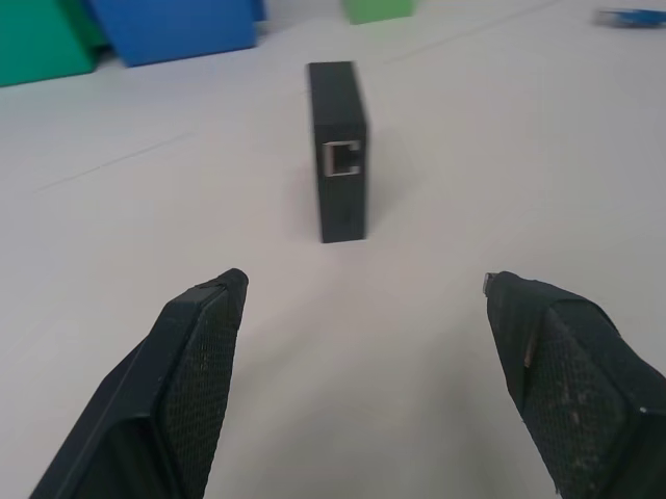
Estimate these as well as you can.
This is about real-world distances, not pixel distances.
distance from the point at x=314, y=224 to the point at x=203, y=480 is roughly 0.124 m
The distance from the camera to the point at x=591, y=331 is 0.066 m.
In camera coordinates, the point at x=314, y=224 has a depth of 0.181 m.
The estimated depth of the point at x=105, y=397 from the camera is 0.061 m.
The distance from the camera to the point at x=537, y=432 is 0.075 m.
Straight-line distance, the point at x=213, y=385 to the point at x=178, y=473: 0.016 m.
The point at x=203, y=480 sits 0.069 m from the camera.
